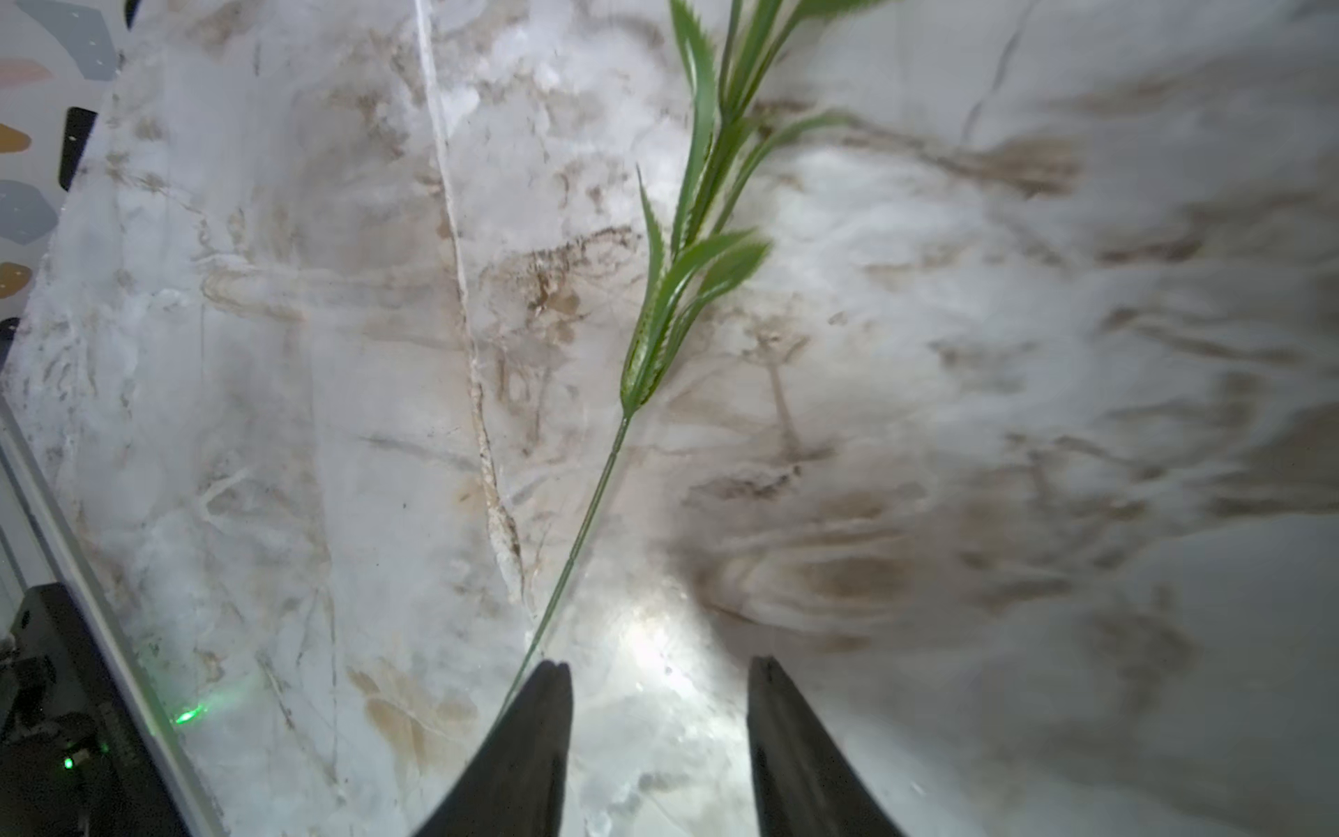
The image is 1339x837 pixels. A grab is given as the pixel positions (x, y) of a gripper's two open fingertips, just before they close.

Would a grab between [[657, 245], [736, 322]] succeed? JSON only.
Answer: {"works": true}

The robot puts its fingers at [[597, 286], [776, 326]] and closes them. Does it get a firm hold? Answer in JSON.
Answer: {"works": true}

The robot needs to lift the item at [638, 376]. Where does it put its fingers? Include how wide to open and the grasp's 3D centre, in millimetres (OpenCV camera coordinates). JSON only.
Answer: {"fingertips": [[637, 287], [717, 346]], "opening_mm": 30, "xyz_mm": [5, -26, 133]}

